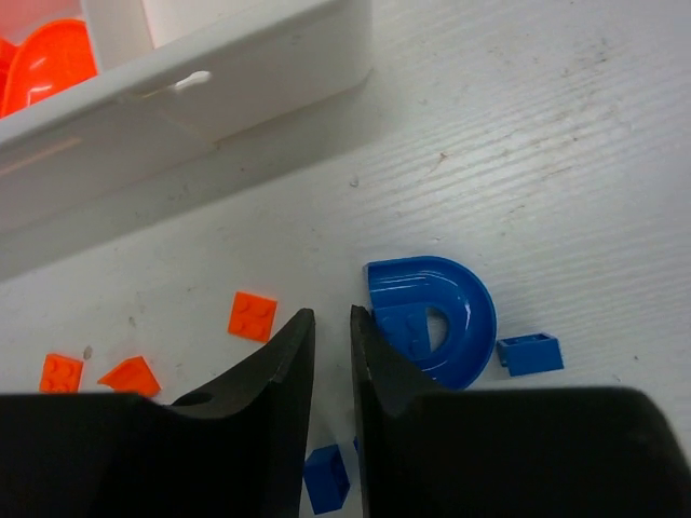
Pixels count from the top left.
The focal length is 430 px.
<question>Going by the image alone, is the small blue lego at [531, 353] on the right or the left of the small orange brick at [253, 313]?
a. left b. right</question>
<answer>b.</answer>
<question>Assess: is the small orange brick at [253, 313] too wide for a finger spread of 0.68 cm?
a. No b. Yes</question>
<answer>b.</answer>
